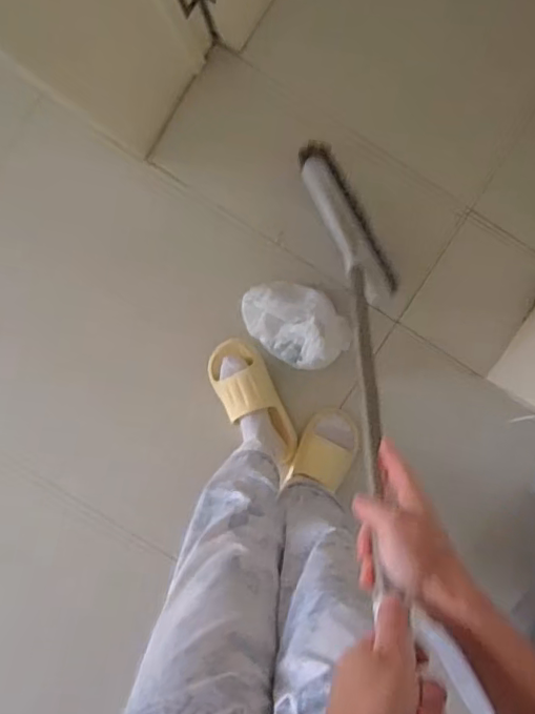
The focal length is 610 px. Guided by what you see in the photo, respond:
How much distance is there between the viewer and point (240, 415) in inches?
41.97

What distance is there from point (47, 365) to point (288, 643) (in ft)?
2.723

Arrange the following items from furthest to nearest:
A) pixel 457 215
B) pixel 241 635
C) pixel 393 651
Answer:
pixel 457 215, pixel 241 635, pixel 393 651

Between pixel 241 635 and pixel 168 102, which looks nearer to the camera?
pixel 241 635

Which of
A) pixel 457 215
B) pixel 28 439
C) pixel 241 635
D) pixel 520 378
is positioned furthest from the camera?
pixel 28 439

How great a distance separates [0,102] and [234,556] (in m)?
0.846

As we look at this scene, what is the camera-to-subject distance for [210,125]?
1.088 metres

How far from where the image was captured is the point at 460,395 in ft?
3.763

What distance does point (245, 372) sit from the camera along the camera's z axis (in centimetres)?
107.0

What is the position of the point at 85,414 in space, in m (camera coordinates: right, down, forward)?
(-0.371, 0.114, 1.294)

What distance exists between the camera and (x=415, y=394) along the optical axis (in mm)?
1157

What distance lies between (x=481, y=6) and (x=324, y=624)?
3.668ft

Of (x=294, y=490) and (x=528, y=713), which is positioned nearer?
(x=528, y=713)

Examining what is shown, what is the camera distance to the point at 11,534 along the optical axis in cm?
132.2

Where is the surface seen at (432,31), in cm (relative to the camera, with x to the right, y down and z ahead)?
(31.1, -61.4, 109.7)

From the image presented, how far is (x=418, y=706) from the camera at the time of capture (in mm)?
353

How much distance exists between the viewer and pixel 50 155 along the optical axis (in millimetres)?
1104

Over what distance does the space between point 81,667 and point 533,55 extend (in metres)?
1.506

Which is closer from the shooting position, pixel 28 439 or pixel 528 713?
pixel 528 713

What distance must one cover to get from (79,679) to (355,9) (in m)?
1.449

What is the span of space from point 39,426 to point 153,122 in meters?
0.661

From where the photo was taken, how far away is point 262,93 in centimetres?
107.3

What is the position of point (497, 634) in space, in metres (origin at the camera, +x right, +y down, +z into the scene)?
(0.151, 0.179, 0.399)
